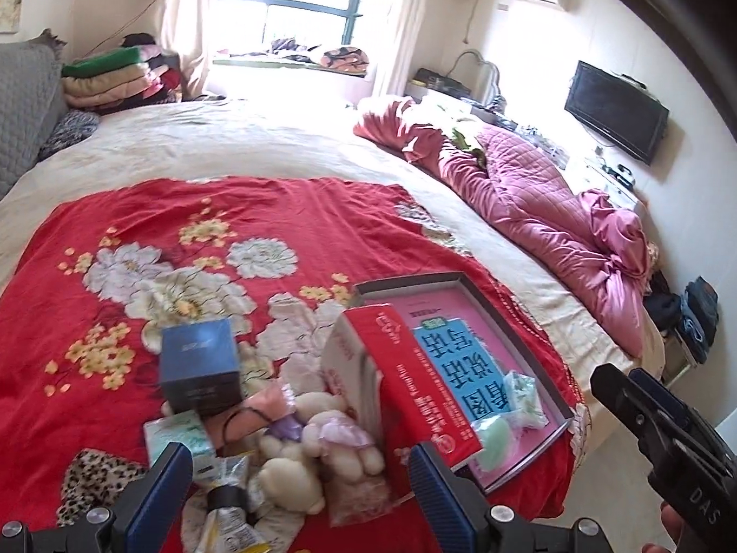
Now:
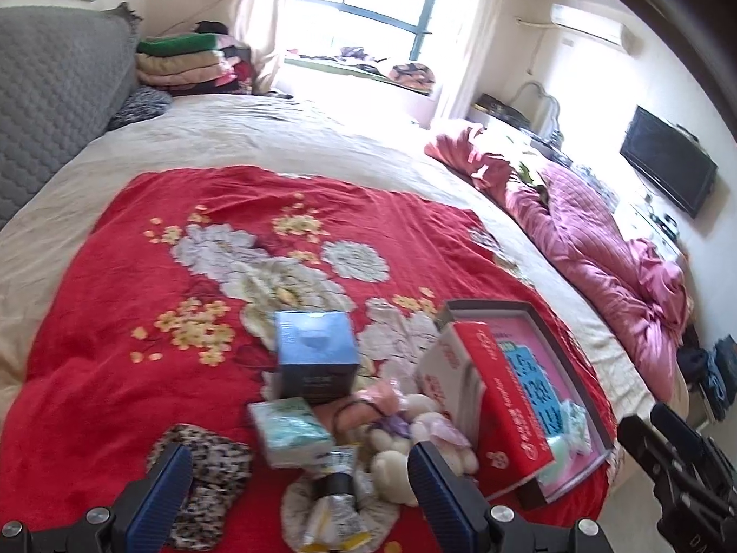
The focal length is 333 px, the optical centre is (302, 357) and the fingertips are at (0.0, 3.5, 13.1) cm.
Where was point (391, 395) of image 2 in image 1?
[277, 398]
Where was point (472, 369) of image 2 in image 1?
[366, 358]
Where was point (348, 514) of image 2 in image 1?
[237, 527]
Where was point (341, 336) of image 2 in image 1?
[224, 344]
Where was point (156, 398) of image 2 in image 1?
[66, 427]
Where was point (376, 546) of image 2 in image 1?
out of view
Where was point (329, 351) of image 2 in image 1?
[210, 361]
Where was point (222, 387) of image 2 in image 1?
[123, 409]
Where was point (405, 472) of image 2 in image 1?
[296, 479]
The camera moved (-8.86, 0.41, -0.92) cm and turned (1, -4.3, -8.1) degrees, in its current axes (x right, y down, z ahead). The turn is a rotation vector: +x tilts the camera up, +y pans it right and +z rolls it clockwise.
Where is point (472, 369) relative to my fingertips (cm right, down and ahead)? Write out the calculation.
Match in image 1: (366, 358)
Lens distortion: too large to triangulate
Depth ~ 29.6 cm
Right of the camera ~ 16.6 cm
Down from the camera ~ 1.2 cm
Offset = (right, down, depth) - fingertips = (16.6, 1.2, 29.6) - (0.0, 3.5, 13.1) = (16.6, -2.3, 16.5) cm
Between the fingers? no
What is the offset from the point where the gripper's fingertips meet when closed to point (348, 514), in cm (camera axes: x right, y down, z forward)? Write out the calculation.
Match in image 1: (237, 527)
Lens distortion: too large to triangulate
Depth ~ 24.0 cm
Right of the camera ~ 3.6 cm
Down from the camera ~ 12.4 cm
Offset = (right, down, depth) - fingertips = (3.6, 12.4, 24.0) - (0.0, 3.5, 13.1) = (3.6, 8.9, 10.9) cm
Between the fingers? no
